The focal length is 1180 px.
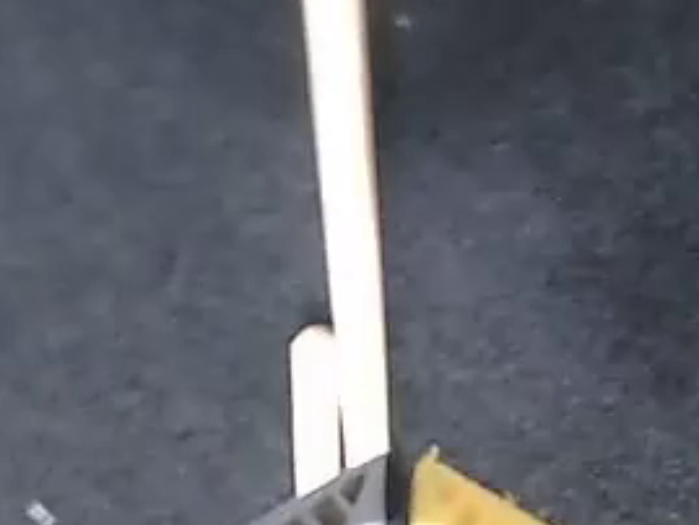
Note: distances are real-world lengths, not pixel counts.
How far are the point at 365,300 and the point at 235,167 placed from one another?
2.4 centimetres

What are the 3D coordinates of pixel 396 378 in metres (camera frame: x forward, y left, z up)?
(0.160, -0.006, -0.016)

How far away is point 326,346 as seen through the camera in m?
0.16

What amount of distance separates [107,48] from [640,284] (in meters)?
0.07

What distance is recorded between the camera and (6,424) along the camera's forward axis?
0.16m

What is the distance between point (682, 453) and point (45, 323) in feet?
0.29

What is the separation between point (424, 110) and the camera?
0.14 m

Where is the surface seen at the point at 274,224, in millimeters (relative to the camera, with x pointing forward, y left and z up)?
(149, 9, 5)

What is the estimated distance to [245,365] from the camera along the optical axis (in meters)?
0.16

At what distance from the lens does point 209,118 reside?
0.469 ft

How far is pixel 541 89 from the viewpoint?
0.14 metres

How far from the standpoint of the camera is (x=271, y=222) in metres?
0.15

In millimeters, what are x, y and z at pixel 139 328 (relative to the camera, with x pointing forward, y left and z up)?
(156, 27, -9)

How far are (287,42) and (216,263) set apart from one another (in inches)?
1.20

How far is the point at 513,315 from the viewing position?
6.09 inches

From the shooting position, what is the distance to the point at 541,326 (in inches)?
6.12

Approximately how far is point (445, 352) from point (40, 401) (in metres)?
0.06

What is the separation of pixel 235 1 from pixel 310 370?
1.97 inches
